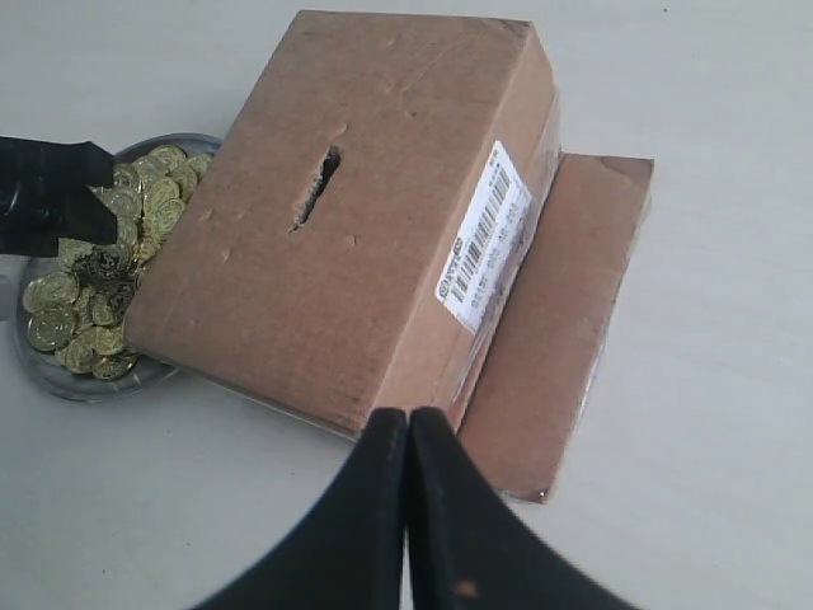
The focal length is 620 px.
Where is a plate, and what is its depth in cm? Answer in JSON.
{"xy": [83, 388], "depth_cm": 39.9}
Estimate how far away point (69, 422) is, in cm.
40.3
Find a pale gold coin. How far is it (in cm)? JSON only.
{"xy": [52, 324], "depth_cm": 43.0}
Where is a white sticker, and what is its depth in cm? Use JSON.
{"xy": [489, 229], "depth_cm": 27.6}
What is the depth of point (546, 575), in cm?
6.7
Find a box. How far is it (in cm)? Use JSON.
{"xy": [334, 272], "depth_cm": 25.6}
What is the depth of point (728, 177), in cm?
33.7
